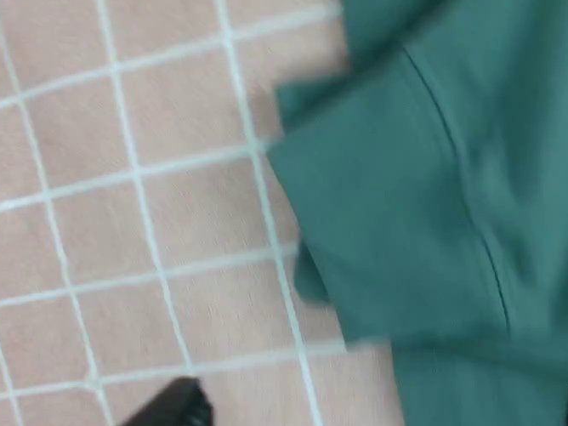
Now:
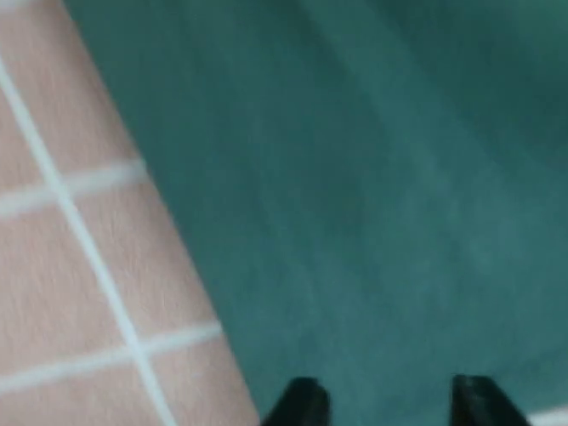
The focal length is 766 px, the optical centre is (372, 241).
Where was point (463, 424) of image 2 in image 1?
on the gripper
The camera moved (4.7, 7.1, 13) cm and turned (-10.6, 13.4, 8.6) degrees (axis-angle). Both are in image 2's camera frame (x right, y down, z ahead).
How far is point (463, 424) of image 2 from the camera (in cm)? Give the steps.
Match in image 1: it moves with the camera, so can't triangulate
Depth by eye ≈ 10.2 cm
